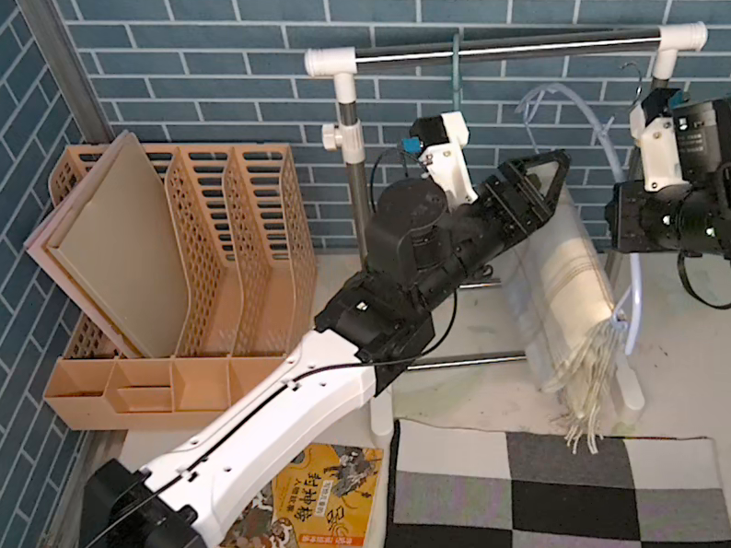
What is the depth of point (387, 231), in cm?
52.4
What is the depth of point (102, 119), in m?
1.041
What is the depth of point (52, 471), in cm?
95.9
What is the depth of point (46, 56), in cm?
94.1
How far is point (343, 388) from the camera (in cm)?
52.6
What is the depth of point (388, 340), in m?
0.549
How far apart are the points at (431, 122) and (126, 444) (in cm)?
69.1
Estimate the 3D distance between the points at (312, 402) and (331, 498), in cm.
45.5
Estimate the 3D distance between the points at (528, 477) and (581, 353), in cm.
24.0
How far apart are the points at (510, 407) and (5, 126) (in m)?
0.776
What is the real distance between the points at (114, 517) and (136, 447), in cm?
57.0
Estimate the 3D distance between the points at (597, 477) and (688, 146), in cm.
55.4
